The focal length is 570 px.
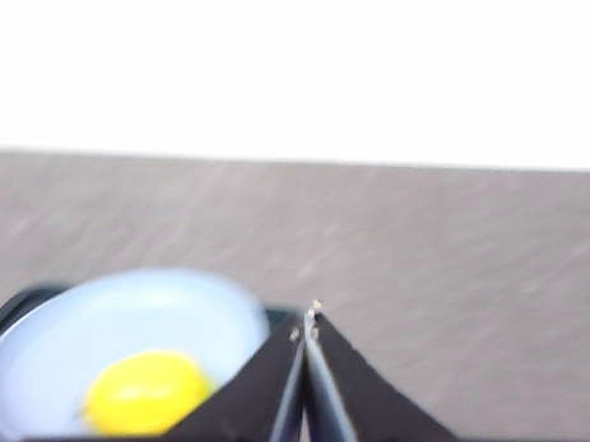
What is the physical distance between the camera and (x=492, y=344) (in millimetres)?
458

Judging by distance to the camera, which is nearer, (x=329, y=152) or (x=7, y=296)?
(x=7, y=296)

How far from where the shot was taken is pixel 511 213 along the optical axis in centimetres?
64.4

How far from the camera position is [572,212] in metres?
0.64

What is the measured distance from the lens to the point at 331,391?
0.09 m

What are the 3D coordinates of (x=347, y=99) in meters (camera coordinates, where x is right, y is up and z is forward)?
(0.068, 0.157, 0.743)

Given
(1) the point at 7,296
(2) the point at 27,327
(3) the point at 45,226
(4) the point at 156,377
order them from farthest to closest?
(3) the point at 45,226
(1) the point at 7,296
(2) the point at 27,327
(4) the point at 156,377

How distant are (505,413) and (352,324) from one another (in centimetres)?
13.8

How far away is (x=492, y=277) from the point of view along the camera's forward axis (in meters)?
0.54

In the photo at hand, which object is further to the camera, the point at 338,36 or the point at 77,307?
the point at 338,36

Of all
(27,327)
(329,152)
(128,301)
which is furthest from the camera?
(329,152)

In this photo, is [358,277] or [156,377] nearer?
[156,377]

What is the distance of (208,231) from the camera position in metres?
0.62

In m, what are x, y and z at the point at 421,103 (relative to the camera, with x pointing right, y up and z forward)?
(0.161, 0.150, 0.731)

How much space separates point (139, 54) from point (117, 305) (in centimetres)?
40.1

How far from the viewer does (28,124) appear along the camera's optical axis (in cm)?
82.8

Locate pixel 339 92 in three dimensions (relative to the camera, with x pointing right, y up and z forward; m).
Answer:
(0.058, 0.167, 0.739)

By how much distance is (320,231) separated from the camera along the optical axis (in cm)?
61.8

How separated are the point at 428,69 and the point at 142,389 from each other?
0.53m

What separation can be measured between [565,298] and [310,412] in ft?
1.50

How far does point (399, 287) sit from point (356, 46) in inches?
13.06

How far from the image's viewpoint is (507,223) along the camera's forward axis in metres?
0.63

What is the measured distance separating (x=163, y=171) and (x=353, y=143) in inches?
10.08
